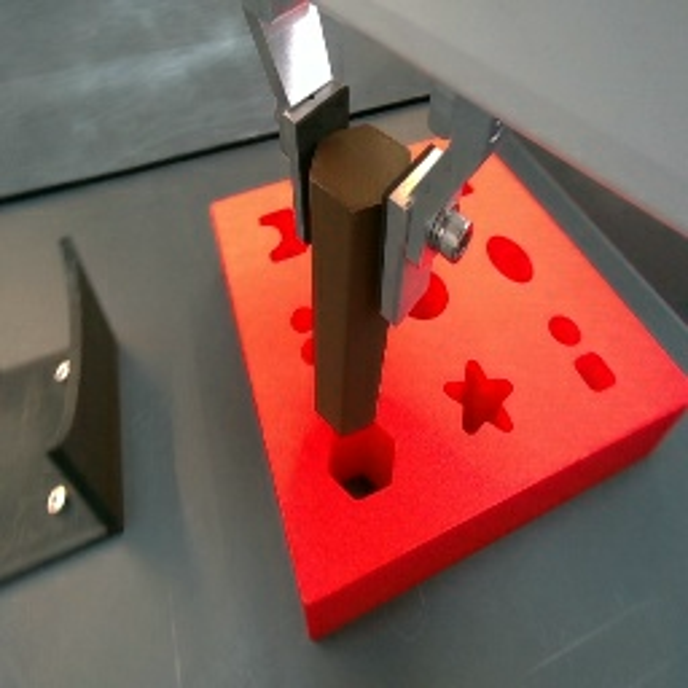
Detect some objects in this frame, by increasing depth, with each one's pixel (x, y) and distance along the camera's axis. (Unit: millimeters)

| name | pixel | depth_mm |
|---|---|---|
| red shape sorter block | [520, 380] | 233 |
| black metal bracket | [108, 401] | 263 |

